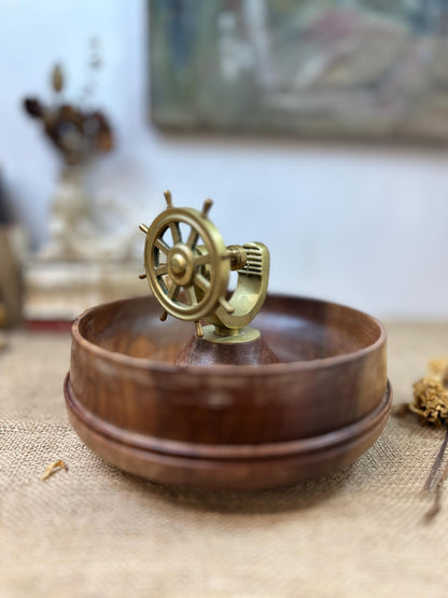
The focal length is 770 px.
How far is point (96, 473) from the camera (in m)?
0.558
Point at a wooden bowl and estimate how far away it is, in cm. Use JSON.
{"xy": [229, 399], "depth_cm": 47.4}
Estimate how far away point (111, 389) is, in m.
0.498
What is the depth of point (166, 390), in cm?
47.7
